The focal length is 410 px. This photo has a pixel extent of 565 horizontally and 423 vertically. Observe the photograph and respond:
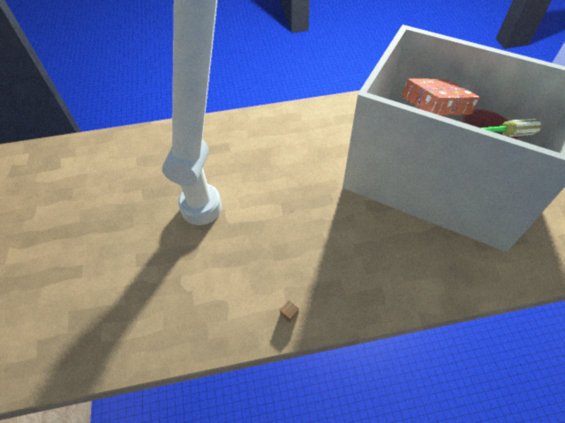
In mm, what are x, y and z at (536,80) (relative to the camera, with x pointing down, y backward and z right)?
(-207, -641, 400)

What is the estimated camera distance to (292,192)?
765 millimetres

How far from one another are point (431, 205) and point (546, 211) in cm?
22.6

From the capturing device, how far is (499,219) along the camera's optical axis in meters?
0.638

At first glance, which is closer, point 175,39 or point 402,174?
point 175,39

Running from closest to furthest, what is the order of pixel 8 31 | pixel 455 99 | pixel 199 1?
1. pixel 199 1
2. pixel 455 99
3. pixel 8 31

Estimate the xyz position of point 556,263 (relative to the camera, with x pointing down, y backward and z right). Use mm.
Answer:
(85, -670, 453)

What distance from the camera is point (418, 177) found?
0.653 m

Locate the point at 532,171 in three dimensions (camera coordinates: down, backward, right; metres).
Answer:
(-0.054, -0.544, 0.335)

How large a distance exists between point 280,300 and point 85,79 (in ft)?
7.722

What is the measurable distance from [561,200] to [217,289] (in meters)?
0.637

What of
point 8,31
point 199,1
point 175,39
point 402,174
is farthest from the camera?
point 8,31

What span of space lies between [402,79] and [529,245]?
0.367 m

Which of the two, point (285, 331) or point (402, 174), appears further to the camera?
point (402, 174)

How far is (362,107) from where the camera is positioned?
0.602m

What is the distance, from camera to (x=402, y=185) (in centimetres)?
68.5

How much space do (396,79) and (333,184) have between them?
0.750 ft

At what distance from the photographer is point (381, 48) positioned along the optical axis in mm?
2563

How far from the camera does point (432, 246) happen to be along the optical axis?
69.3 centimetres

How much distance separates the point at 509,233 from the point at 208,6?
21.87 inches

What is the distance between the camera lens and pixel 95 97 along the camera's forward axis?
2.352 metres

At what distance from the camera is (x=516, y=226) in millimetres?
629
